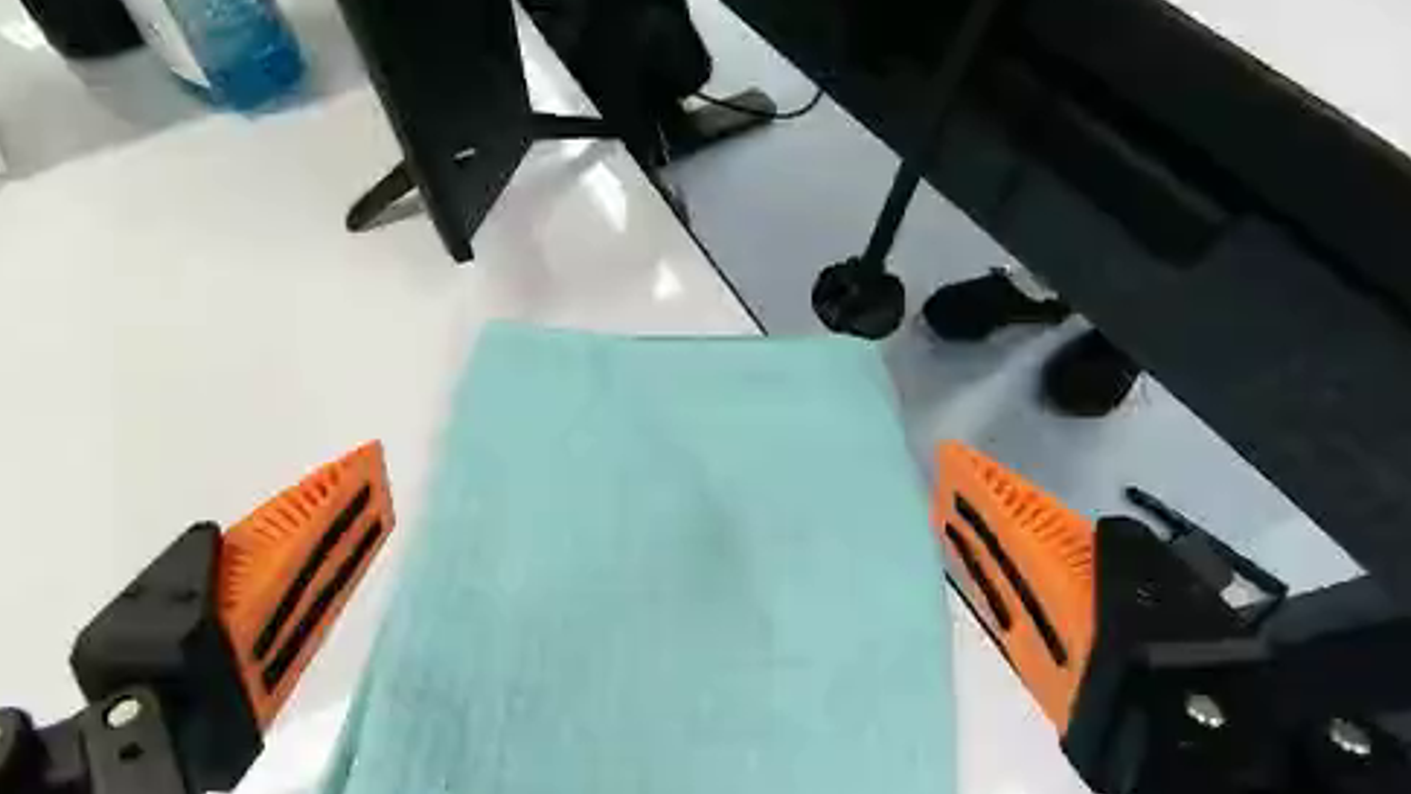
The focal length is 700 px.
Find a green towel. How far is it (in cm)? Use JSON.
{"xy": [647, 740], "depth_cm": 22.4}
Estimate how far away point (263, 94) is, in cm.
40.9
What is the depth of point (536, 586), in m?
0.248
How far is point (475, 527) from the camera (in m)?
0.260
